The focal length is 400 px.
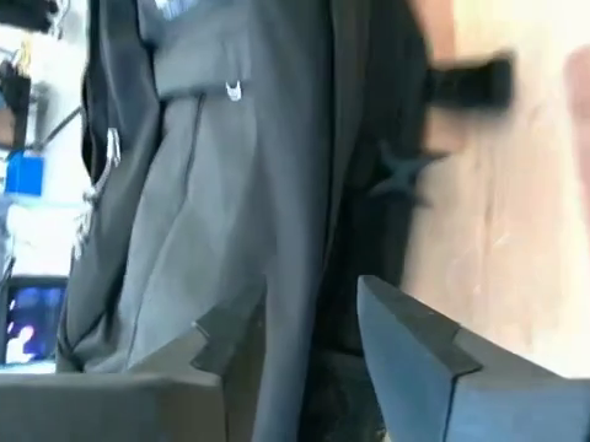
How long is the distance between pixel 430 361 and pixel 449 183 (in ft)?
0.534

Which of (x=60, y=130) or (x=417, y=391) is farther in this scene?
(x=60, y=130)

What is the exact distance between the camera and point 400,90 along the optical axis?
0.748ft

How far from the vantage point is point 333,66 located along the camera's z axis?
0.616 ft

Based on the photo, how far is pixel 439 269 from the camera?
212mm

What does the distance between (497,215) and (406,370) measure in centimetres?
14.5

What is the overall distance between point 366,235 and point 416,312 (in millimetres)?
146

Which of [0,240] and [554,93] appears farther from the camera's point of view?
[0,240]

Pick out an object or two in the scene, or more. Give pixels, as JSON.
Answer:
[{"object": "backpack", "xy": [240, 184]}]

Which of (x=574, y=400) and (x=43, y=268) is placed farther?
(x=43, y=268)

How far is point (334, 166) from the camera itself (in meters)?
0.193

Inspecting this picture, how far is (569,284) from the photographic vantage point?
0.566ft

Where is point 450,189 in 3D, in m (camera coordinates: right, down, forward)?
(0.081, -0.016, 0.212)

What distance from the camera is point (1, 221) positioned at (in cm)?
218.6

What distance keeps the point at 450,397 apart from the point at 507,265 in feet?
0.488

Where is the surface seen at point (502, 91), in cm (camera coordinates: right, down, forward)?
(10.2, -6.4, 19.9)

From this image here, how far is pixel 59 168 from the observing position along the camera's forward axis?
319.2 centimetres

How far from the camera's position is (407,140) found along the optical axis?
227 mm
